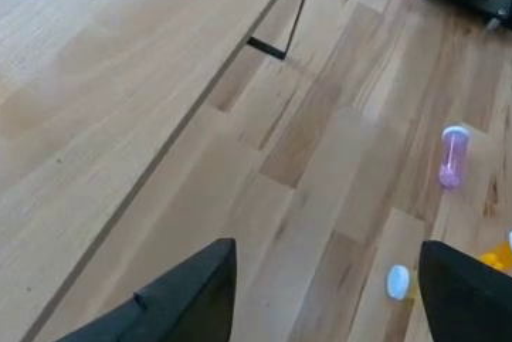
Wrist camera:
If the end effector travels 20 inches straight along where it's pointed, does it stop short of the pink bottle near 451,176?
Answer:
No.
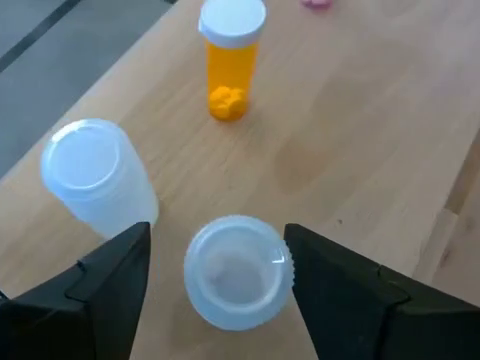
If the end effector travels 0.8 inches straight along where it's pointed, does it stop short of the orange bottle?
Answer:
Yes.
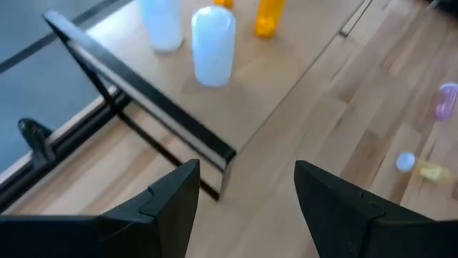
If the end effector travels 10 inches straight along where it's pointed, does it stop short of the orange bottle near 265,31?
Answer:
No.
